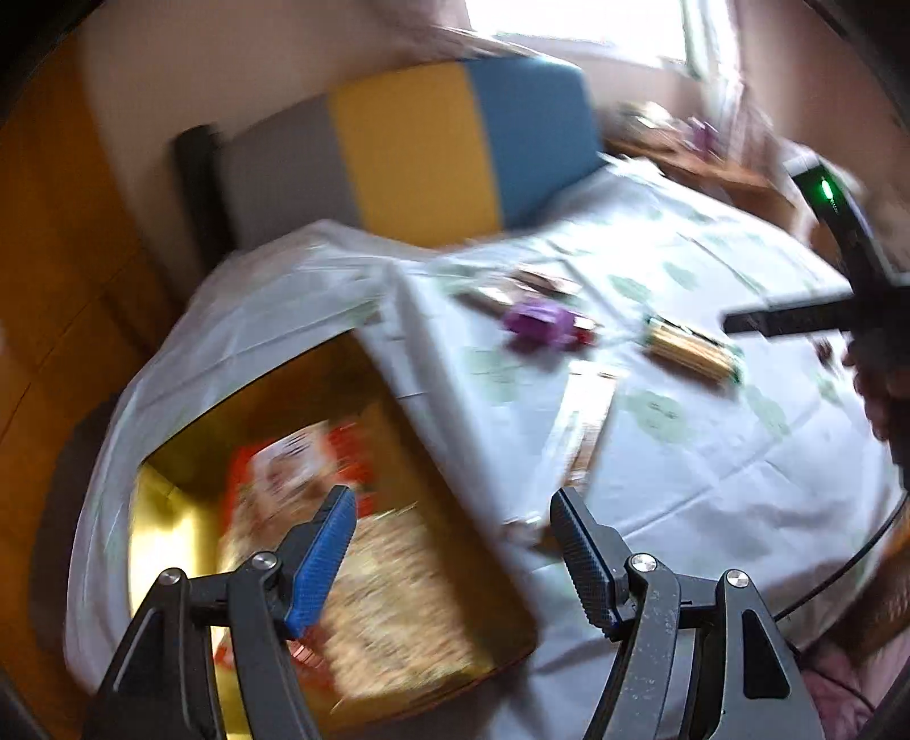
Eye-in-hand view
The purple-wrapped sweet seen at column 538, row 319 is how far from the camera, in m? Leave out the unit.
0.295
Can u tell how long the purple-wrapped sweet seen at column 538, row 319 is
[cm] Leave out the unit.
6.2
